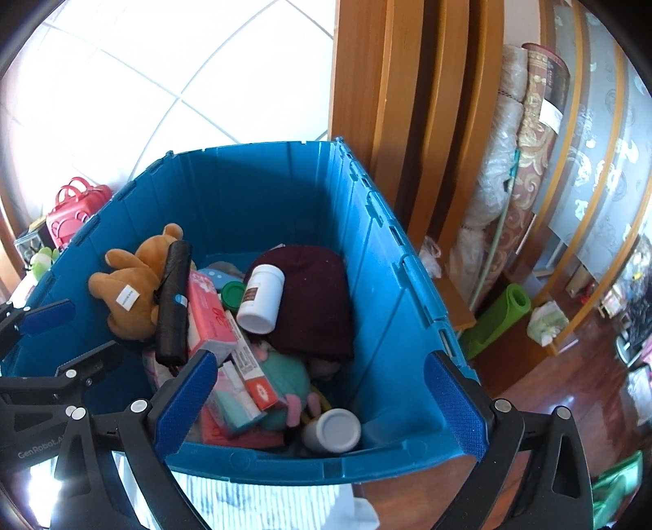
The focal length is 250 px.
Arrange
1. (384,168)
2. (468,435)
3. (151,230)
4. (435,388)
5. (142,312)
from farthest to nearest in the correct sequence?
(384,168) > (151,230) > (142,312) > (435,388) > (468,435)

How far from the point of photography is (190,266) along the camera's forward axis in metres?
0.283

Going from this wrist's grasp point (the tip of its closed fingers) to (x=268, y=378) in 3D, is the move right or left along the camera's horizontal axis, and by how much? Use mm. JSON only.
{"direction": "left", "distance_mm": 65}

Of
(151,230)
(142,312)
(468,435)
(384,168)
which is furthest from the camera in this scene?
(384,168)

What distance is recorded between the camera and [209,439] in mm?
248

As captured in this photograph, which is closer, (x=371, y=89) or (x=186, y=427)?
(x=186, y=427)

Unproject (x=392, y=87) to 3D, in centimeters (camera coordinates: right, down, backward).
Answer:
(15.5, -41.8, -42.7)

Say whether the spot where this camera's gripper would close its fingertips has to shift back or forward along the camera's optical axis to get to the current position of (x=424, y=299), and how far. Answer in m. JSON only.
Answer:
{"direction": "forward", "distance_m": 0.039}

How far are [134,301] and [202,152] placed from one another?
1.220 ft

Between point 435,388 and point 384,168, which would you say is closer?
point 435,388

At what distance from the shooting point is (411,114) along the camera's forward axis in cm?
48.6

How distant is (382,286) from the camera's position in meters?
0.239

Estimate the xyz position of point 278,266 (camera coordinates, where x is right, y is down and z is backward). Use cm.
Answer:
(-6.2, -1.4, -35.0)

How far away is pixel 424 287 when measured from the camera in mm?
173

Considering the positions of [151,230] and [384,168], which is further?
[384,168]

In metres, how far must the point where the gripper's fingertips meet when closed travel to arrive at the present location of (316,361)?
0.228

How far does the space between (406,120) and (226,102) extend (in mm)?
468

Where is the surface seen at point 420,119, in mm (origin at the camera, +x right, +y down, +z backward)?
(238, -383, -493)

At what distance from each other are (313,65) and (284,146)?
26.6 cm

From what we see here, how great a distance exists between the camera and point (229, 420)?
24.2 cm

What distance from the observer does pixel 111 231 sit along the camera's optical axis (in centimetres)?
26.1

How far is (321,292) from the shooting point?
0.331m

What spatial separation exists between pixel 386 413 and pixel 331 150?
45.0cm

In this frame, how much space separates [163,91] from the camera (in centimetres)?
46.1

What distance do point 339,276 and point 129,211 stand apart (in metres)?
0.348

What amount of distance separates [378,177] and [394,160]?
0.060 m

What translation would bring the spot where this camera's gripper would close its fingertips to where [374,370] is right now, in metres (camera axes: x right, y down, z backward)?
(0.053, 0.062, -0.117)
